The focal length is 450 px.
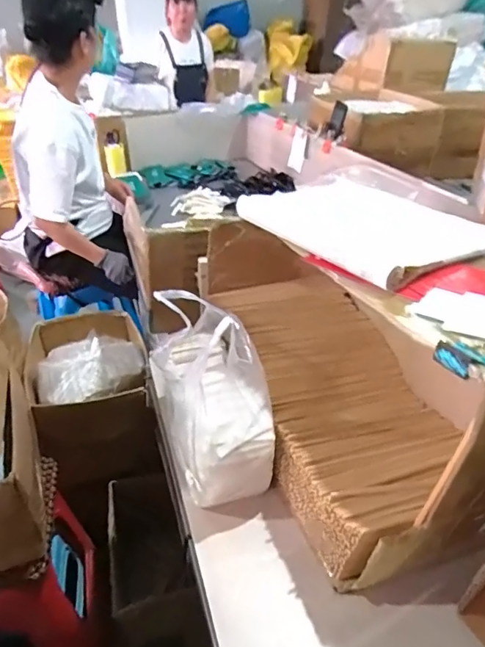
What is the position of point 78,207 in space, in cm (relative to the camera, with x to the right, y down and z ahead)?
(-48.8, -33.4, 137.8)

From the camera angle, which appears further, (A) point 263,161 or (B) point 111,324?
(A) point 263,161

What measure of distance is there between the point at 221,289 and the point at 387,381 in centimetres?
32.1

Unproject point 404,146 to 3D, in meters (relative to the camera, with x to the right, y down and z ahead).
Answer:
(0.534, -0.573, 1.673)

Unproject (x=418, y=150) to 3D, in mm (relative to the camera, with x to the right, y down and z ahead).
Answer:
(587, -564, 1693)

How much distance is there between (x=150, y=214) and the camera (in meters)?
1.58

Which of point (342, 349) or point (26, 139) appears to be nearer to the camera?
point (342, 349)

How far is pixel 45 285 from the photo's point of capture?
145.6 cm

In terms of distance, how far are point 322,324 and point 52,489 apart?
1.888ft

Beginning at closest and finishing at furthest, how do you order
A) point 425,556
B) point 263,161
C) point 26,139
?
point 425,556, point 26,139, point 263,161

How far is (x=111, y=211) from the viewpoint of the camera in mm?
1532

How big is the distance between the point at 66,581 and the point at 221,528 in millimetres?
576

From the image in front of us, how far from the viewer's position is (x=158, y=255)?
2.821ft

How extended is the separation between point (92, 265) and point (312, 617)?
1.23 metres

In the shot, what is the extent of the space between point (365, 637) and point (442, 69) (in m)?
2.35

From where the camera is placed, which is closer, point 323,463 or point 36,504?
point 323,463

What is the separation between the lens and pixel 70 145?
126.8 cm

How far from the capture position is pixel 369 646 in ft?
1.52

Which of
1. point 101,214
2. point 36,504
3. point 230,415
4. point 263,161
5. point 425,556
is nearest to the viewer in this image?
point 425,556

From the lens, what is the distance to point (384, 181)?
3.453 ft

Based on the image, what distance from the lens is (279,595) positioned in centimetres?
50.5

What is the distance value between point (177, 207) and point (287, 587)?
1314 millimetres

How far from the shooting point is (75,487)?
3.140 ft
